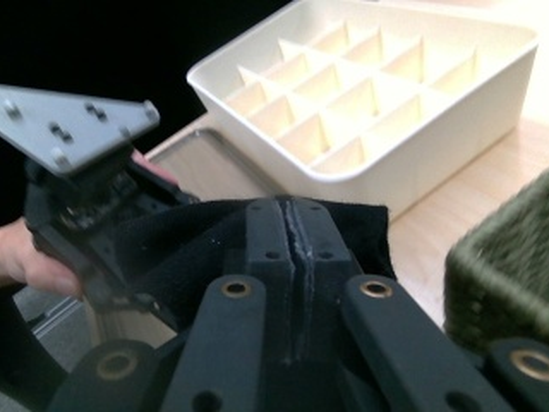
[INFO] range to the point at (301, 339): 8.3 cm
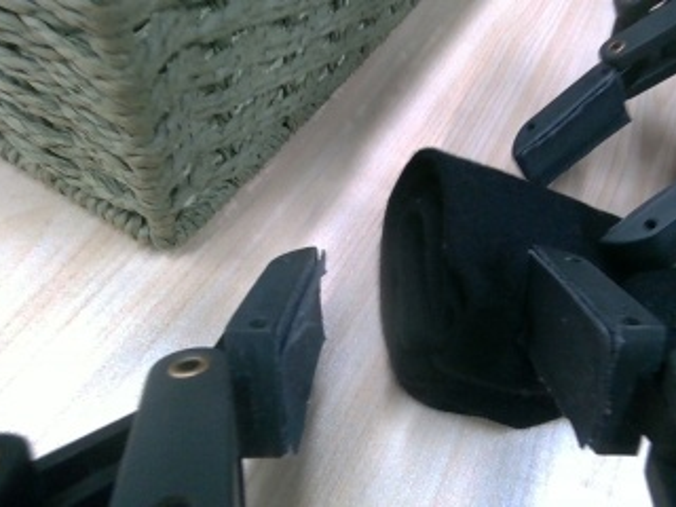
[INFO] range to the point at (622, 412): 6.6 cm
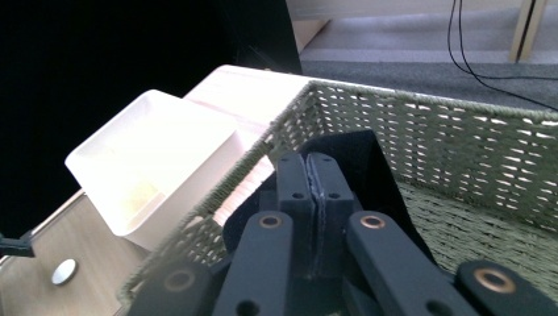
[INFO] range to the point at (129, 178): 45.9 cm
